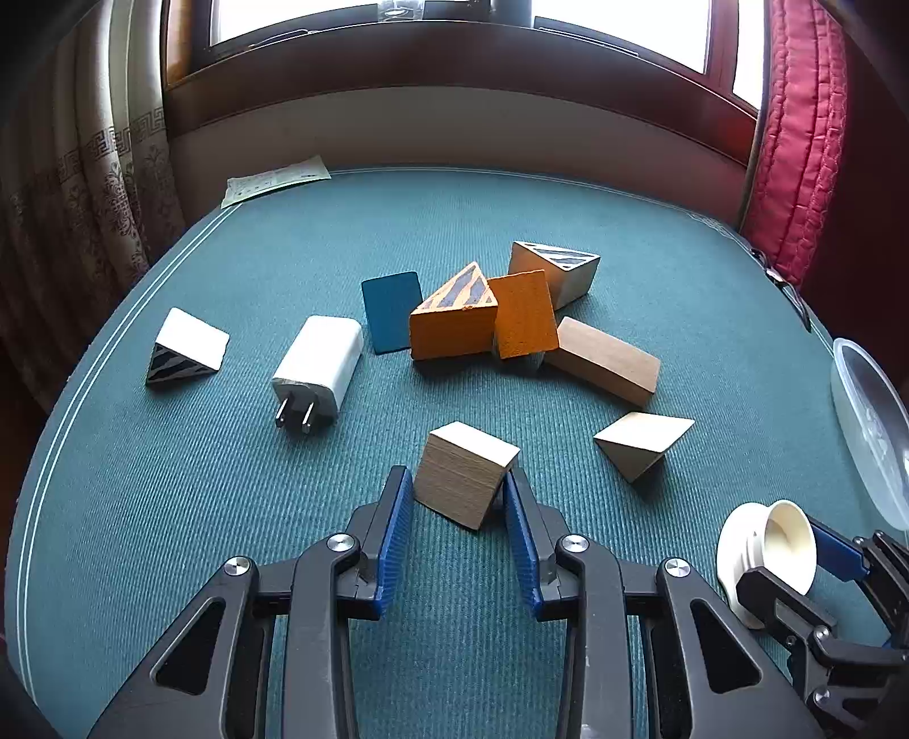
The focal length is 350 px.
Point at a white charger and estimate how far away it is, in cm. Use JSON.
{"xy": [321, 367], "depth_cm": 14.0}
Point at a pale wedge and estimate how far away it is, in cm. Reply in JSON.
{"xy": [645, 444], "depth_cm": 12.5}
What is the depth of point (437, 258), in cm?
23.9
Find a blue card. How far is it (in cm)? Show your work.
Pixel: (392, 312)
Edge pixels: (389, 275), (400, 350)
Apparent size = √((400 - 389)² + (350 - 275)²) = 76 px
True size ≈ 3.9 cm
Distance from the camera = focal length · true size / apparent size = 350 · 3.9 / 76 = 18.0 cm
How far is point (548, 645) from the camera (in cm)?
9.2
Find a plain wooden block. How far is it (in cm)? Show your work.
Pixel: (465, 481)
Edge pixels: (438, 512), (481, 431)
Apparent size = √((481 - 438)² + (512 - 431)²) = 92 px
True size ≈ 3.4 cm
Distance from the camera = focal length · true size / apparent size = 350 · 3.4 / 92 = 12.9 cm
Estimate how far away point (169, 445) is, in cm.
12.9
